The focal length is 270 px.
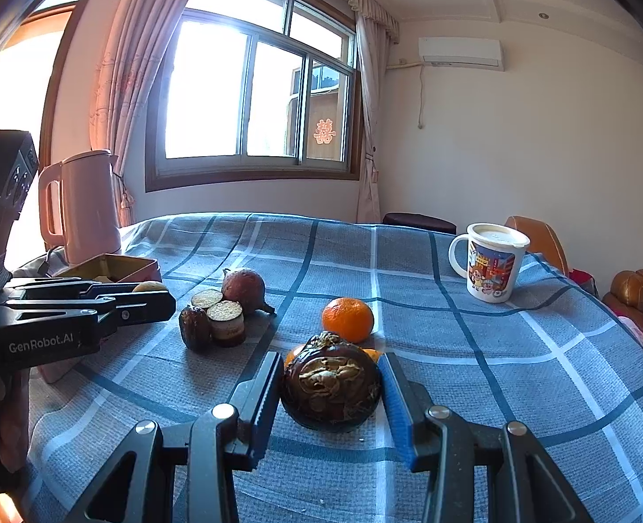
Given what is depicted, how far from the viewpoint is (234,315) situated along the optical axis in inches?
8.83

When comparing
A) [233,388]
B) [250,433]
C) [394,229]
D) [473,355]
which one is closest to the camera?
[250,433]

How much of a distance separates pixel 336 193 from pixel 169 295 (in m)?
2.17

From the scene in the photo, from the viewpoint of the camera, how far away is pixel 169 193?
1.16 m

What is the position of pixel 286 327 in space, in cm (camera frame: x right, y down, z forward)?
(-3.5, 6.4, 25.9)

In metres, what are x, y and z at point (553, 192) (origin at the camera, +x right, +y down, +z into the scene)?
(1.902, -0.642, 1.589)

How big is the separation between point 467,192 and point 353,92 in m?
1.35

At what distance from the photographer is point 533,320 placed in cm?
26.0

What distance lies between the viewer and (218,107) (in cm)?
132.4

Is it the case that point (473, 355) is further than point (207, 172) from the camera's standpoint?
No

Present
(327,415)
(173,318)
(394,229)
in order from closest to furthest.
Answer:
1. (327,415)
2. (173,318)
3. (394,229)

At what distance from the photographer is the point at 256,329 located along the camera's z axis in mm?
254

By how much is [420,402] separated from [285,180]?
1.81 metres

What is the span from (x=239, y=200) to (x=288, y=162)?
1.785 feet

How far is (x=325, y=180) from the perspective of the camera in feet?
6.84

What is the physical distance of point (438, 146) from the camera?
85.27 inches

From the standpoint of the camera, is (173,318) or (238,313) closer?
(238,313)

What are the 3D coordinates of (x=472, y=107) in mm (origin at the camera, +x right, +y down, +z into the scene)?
(1307, -1406, 1858)

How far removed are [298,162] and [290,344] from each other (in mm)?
1880

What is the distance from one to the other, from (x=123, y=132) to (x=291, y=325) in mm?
1124

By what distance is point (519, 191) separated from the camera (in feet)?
5.88

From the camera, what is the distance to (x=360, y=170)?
7.862 ft

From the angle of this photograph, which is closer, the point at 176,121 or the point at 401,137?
the point at 176,121
